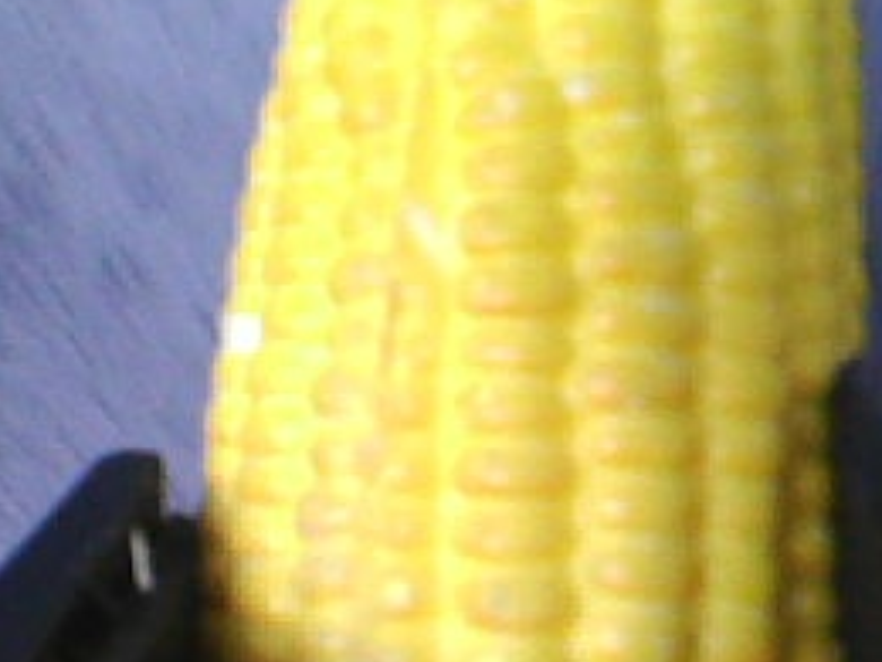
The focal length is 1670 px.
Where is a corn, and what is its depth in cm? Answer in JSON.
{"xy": [544, 310], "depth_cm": 9.5}
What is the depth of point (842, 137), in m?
0.115
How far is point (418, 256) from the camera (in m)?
0.099
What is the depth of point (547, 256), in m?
0.097
